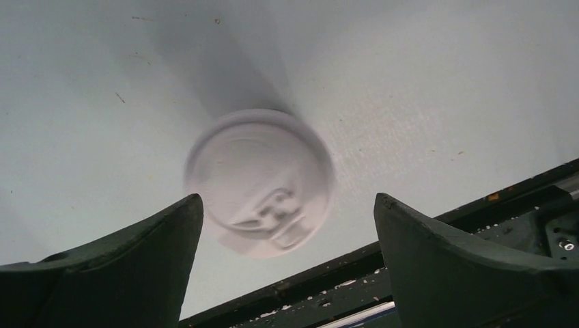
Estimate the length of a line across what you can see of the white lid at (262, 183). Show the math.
True size ≈ 8.4 cm
Edges: (210, 130), (313, 234)
Size in the image = √((313 − 210)² + (234 − 130)²) = 146 px
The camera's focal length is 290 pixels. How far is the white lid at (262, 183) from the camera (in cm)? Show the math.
Depth = focal length × true size ÷ size in the image = 290 × 8.4 ÷ 146 = 16.7 cm
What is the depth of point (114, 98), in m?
0.247
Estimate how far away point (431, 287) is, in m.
0.089
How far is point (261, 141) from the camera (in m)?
0.157
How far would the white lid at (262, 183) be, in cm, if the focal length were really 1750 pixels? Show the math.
Depth = focal length × true size ÷ size in the image = 1750 × 8.4 ÷ 146 = 100.7 cm
